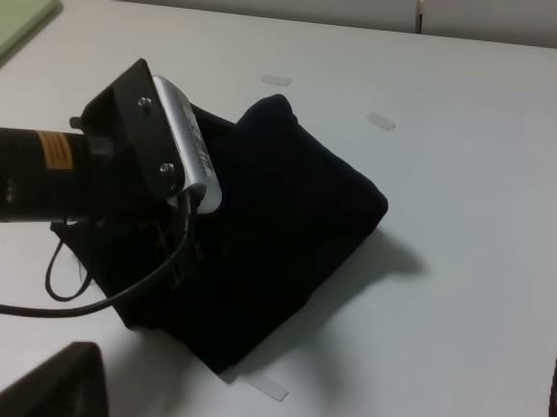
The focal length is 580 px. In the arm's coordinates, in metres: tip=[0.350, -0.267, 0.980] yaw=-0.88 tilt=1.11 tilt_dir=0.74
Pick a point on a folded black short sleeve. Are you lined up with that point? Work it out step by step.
Folded black short sleeve: at (288, 231)
Where the gripper would land if lowered vertically: below the picture
Offset right in the picture ≈ -0.037 m
Offset up in the picture ≈ 0.225 m
Picture right, in the arm's axes = (cos(yaw), sin(yaw)) = (cos(-0.88), sin(-0.88)) = (0.637, -0.771)
Picture up, in the arm's axes = (-sin(yaw), cos(yaw)) = (0.771, 0.637)
Move = offset right · picture right + offset up · picture up = -0.037 · (0.637, -0.771) + 0.225 · (0.771, 0.637) = (0.150, 0.172) m
Target = tip + move = (0.350, -0.267) + (0.150, 0.172) = (0.500, -0.095) m
Distance to move = √(0.150² + 0.172²) = 0.228 m
Lined up (within 0.02 m)? 0.228 ≥ 0.02, so no
